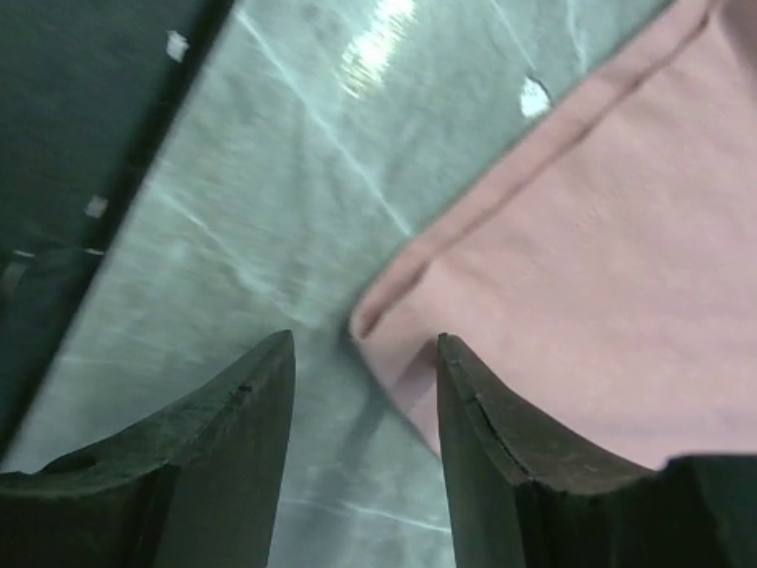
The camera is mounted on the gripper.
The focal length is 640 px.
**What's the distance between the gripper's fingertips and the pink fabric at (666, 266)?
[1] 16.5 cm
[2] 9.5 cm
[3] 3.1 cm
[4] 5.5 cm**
2

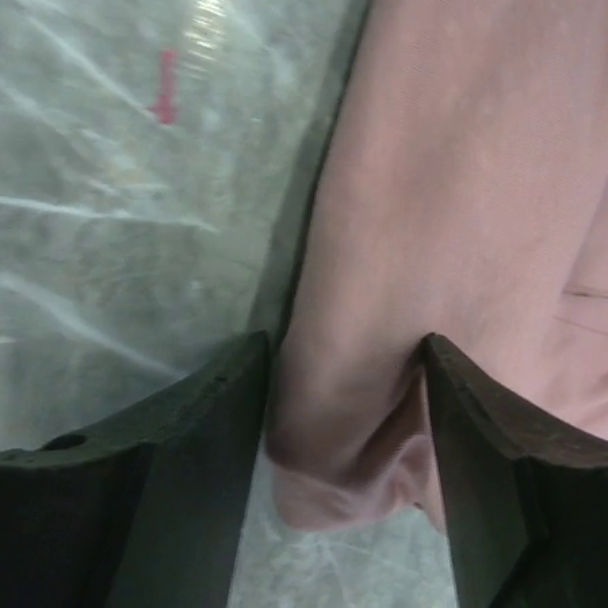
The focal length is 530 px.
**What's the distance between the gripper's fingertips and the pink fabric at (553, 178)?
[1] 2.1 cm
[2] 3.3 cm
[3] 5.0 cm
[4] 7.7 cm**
4

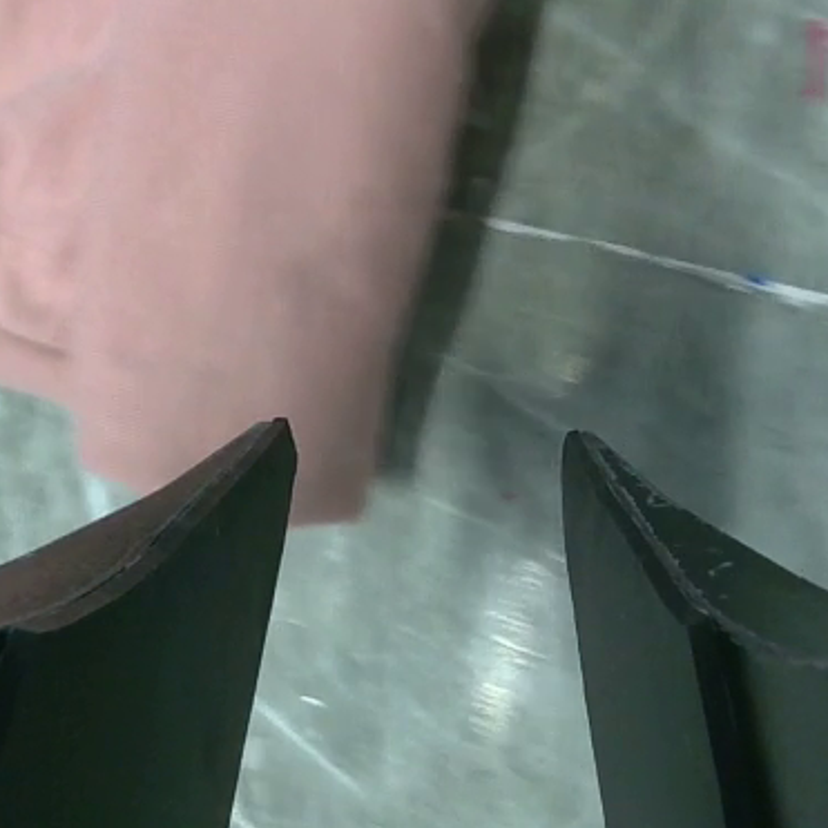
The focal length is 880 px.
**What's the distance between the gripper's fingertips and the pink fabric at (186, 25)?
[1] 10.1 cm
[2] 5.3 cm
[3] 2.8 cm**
1

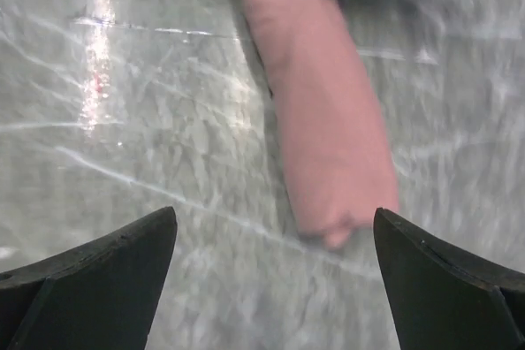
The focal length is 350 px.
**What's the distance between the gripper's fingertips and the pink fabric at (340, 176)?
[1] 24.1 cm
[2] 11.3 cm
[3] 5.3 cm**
2

